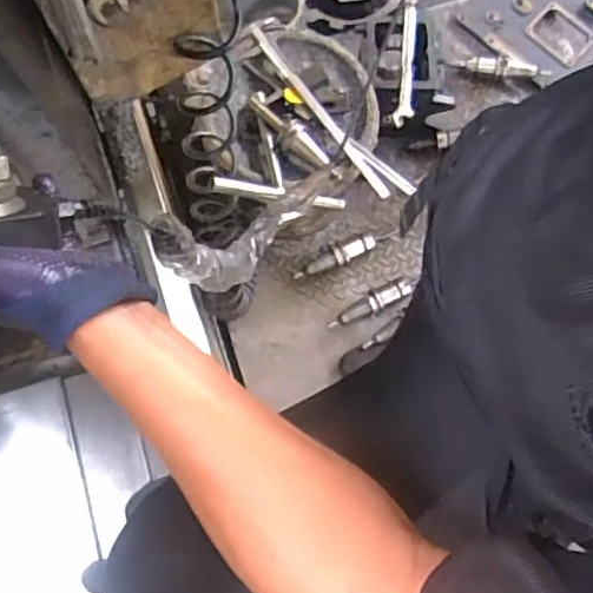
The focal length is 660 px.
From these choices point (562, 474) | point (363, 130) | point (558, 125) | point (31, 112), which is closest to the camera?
point (562, 474)

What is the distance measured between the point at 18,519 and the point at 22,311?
0.878 m

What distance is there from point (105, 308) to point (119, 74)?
604 millimetres

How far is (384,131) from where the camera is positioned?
4.512 feet

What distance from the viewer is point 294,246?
1416mm

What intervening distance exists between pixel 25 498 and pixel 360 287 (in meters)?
0.754

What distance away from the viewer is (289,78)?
3.662 feet

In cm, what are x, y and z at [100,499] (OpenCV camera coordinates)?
(-31.5, 32.6, 105.7)

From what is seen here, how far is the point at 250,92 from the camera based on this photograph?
1.151m

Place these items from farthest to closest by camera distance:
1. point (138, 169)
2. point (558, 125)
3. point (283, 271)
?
point (283, 271), point (138, 169), point (558, 125)

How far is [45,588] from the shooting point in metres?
1.071

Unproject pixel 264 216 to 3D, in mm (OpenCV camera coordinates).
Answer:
(-48, -121, 984)

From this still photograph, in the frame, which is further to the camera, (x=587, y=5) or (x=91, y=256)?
(x=587, y=5)

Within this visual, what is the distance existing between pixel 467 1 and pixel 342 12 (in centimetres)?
28.3

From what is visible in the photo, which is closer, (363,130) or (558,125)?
(558,125)

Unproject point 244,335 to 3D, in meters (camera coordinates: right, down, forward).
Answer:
(-0.109, 0.081, 1.372)

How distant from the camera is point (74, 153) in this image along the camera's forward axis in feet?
2.384

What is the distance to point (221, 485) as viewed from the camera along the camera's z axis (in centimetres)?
35.2

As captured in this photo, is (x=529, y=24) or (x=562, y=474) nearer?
(x=562, y=474)

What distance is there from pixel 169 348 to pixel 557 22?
1.431 m

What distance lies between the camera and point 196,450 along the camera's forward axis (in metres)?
0.358

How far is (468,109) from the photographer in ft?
4.707

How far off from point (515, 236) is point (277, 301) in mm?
994
